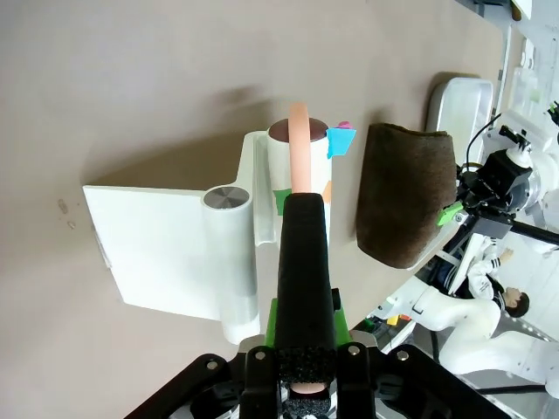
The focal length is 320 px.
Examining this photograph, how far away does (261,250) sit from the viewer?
308 millimetres

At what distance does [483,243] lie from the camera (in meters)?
2.034

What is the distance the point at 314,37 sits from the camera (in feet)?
0.767

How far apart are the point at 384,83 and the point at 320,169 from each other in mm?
196

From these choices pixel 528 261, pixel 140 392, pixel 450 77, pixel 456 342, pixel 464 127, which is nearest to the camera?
pixel 140 392

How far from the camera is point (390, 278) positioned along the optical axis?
23.67 inches

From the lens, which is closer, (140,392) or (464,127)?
(140,392)

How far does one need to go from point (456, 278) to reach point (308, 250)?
7.102 ft

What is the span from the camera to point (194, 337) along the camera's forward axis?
0.983ft

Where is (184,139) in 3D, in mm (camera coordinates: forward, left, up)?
(206, 65, 51)

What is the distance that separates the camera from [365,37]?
27.0cm

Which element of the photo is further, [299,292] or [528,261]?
[528,261]

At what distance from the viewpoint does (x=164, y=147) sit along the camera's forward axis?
19.9cm

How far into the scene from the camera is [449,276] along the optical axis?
2.068 m

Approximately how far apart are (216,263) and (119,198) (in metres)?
0.070

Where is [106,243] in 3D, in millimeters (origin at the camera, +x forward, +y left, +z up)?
(191, 116, -19)

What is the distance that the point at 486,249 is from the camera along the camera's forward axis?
7.245 feet

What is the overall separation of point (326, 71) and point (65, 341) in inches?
12.60

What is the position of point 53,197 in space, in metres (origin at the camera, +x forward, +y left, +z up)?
(0.161, 0.139, 0.010)

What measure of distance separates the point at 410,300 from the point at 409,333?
1.607ft

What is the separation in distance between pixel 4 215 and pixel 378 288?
581 mm

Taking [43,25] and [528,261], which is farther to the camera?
[528,261]

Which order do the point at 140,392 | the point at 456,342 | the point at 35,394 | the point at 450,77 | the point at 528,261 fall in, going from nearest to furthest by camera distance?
the point at 35,394, the point at 140,392, the point at 450,77, the point at 456,342, the point at 528,261
